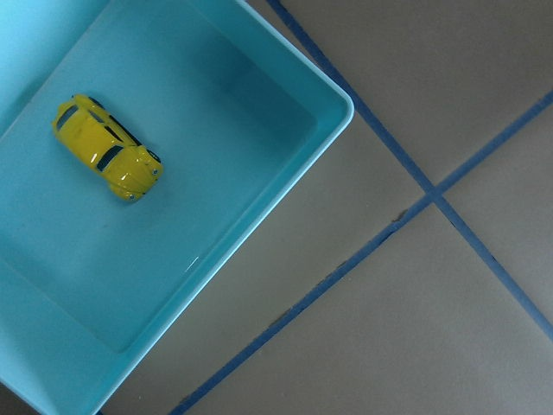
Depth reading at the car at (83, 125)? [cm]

Around 33.2 centimetres.

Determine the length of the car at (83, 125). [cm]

Around 10.5 centimetres.

